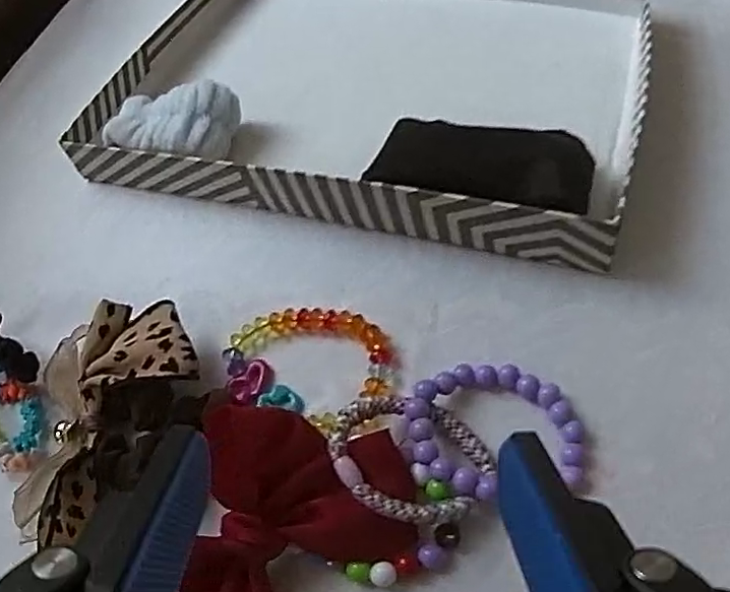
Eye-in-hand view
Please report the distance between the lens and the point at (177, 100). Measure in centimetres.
34.0 cm.
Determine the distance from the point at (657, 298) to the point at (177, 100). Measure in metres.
0.279 m.
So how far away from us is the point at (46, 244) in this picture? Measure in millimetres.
356 mm.
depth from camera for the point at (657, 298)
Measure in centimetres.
25.5 cm.
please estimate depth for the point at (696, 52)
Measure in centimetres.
34.0 cm.
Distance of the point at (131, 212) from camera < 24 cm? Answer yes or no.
No.
